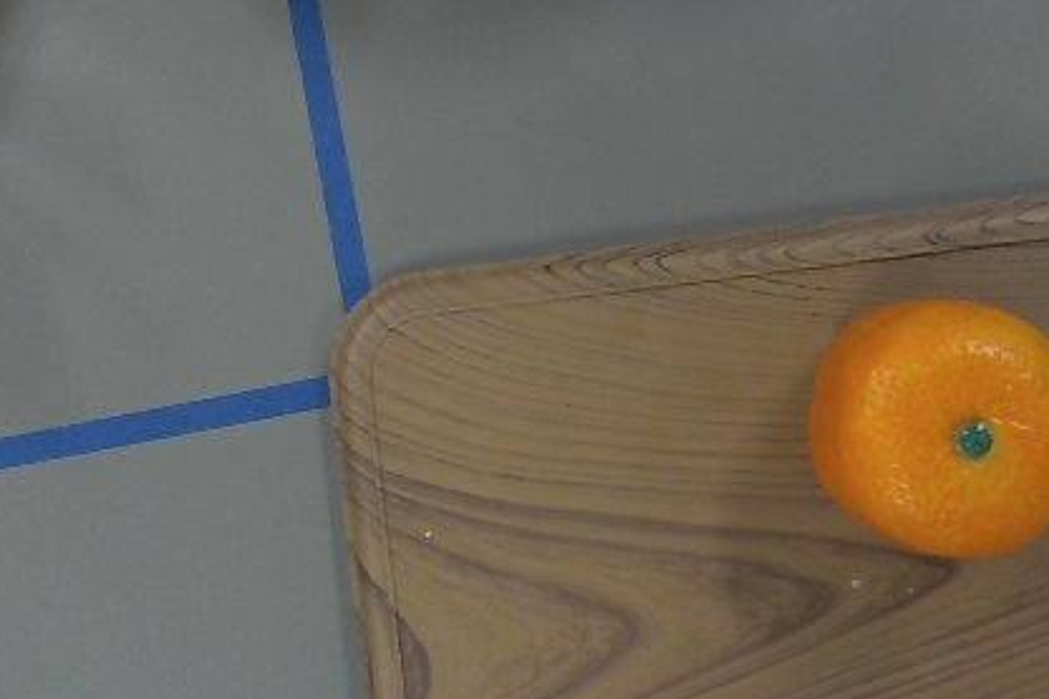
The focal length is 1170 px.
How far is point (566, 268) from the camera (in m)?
0.361
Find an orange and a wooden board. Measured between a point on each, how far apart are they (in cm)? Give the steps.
Orange: at (946, 420), depth ≈ 30.6 cm
Wooden board: at (654, 672), depth ≈ 35.1 cm
Difference in the image plane ≈ 10.7 cm
Depth difference = 35.1 − 30.6 = 4.5 cm
Distance = √(difference in the image plane² + depth difference²) = √(10.7² + 4.5²) = 11.6 cm
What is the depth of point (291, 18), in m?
0.381
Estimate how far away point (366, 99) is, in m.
0.379
